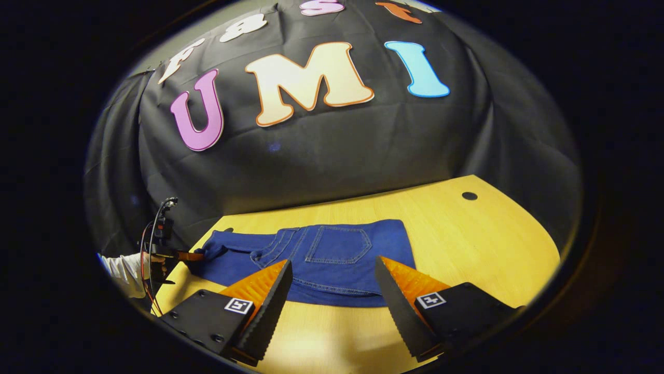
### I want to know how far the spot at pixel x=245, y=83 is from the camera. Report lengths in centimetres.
38.2

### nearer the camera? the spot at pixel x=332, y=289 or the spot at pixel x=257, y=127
spot at pixel x=332, y=289

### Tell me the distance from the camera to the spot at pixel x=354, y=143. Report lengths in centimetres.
48.1

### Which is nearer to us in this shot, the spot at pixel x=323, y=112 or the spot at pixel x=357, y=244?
spot at pixel x=357, y=244

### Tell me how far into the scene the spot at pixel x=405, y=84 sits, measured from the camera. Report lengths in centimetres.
38.8

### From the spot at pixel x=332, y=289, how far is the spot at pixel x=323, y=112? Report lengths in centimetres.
49.5

